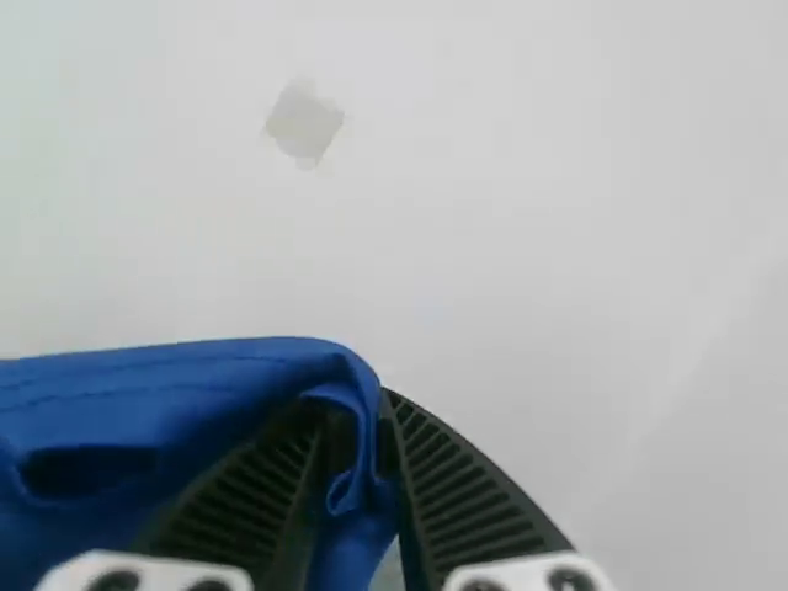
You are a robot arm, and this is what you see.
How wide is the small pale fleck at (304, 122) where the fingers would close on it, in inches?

I'd say 2.4 in.

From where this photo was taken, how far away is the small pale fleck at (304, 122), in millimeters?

Somewhere near 525 mm.

